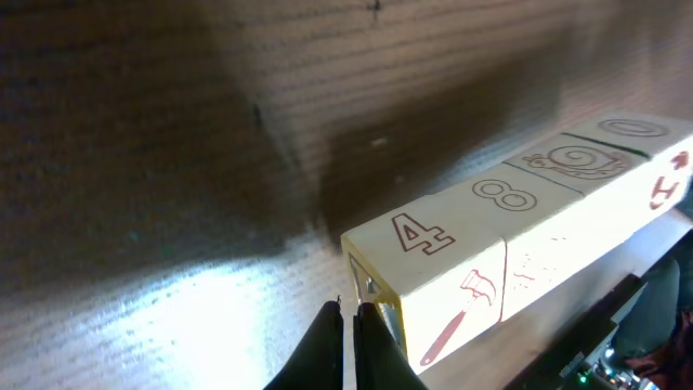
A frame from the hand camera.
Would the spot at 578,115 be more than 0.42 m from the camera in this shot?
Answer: nope
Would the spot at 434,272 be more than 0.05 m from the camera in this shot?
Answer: yep
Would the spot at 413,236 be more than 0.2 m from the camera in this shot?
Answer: nope
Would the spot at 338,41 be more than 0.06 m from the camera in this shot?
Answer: yep
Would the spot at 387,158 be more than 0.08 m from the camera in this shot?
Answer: yep
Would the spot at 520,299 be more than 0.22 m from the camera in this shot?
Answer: nope
